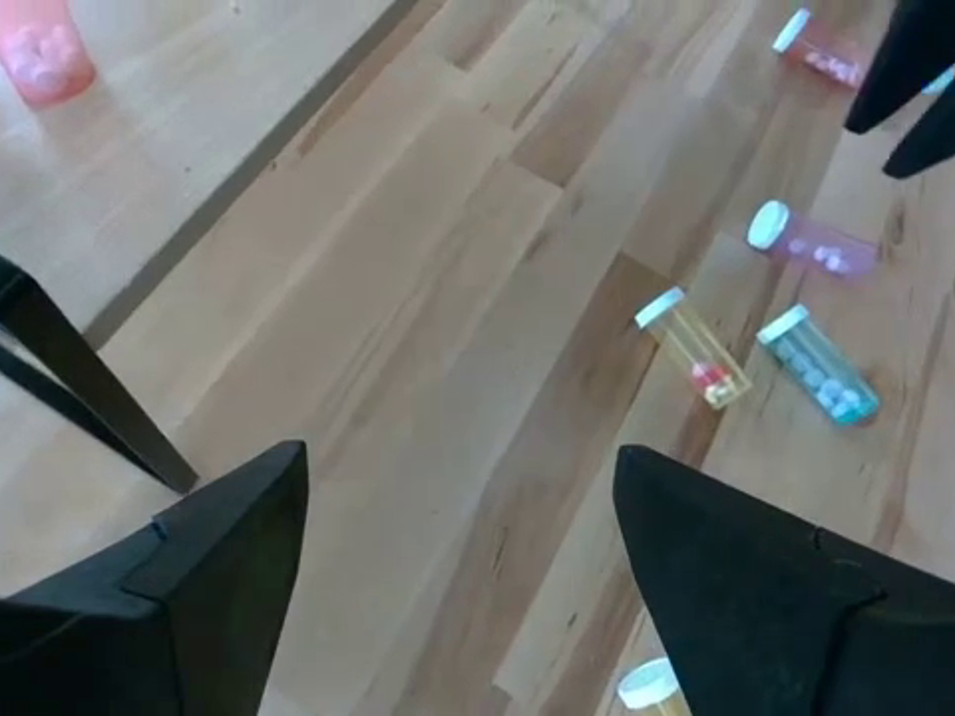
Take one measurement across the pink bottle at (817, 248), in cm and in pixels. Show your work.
True span ≈ 7.6 cm
Endpoints: (755, 219), (869, 272)
Span in pixels = √((869 − 755)² + (272 − 219)²) = 126 px
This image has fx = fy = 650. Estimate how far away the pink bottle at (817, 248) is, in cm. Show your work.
Depth = focal length × true span / span in pixels = 650 × 7.6 / 126 = 39.2 cm
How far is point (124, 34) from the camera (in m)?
0.194
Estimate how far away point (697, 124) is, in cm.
40.7
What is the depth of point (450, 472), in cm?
31.7
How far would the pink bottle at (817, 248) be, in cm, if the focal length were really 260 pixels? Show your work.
Depth = focal length × true span / span in pixels = 260 × 7.6 / 126 = 15.7 cm
